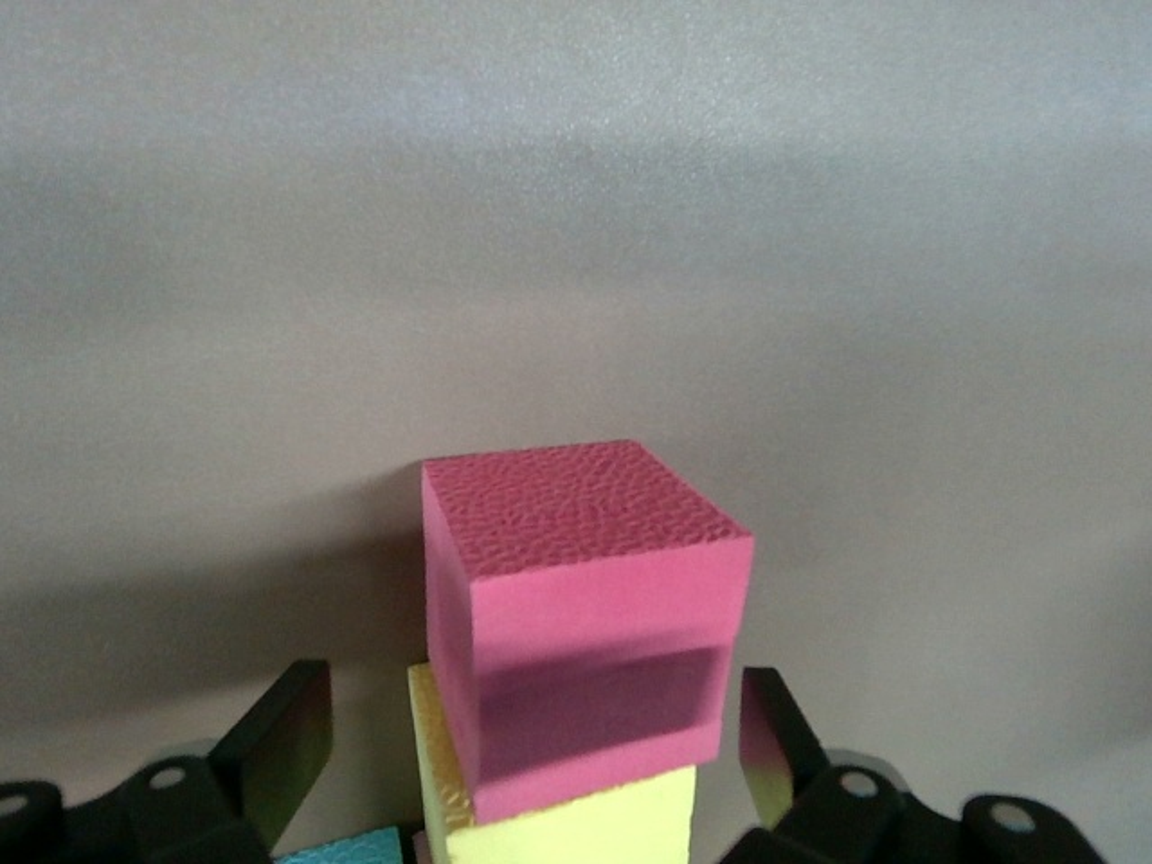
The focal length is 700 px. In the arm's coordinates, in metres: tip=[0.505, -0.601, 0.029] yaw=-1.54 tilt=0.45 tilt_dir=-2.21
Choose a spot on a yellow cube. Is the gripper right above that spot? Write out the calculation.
Yellow cube: at (558, 819)
Where the gripper would land: (537, 703)
Offset right in the picture ≈ -0.001 m
Offset up in the picture ≈ -0.021 m
Picture right, in the arm's axes = (cos(yaw), sin(yaw)) = (cos(-1.54), sin(-1.54)) = (0.031, -1.000)
Picture up, in the arm's axes = (-sin(yaw), cos(yaw)) = (1.000, 0.031)
Move = offset right · picture right + offset up · picture up = -0.001 · (0.031, -1.000) + (-0.021) · (1.000, 0.031) = (-0.021, 0.000) m
Target = tip + move = (0.505, -0.601) + (-0.021, 0.000) = (0.484, -0.601) m
Length of the move = √((-0.021)² + 0.000²) = 0.021 m
Lined up (within 0.02 m)? 0.021 ≥ 0.02, so no
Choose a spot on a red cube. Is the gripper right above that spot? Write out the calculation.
Red cube: at (580, 621)
Where the gripper would land: (537, 703)
Offset right in the picture ≈ 0.003 m
Offset up in the picture ≈ 0.037 m
Picture right, in the arm's axes = (cos(yaw), sin(yaw)) = (cos(-1.54), sin(-1.54)) = (0.031, -1.000)
Picture up, in the arm's axes = (-sin(yaw), cos(yaw)) = (1.000, 0.031)
Move = offset right · picture right + offset up · picture up = 0.003 · (0.031, -1.000) + 0.037 · (1.000, 0.031) = (0.037, -0.002) m
Target = tip + move = (0.505, -0.601) + (0.037, -0.002) = (0.542, -0.603) m
Length of the move = √(0.037² + (-0.002)²) = 0.037 m
Lined up (within 0.02 m)? 0.037 ≥ 0.02, so no
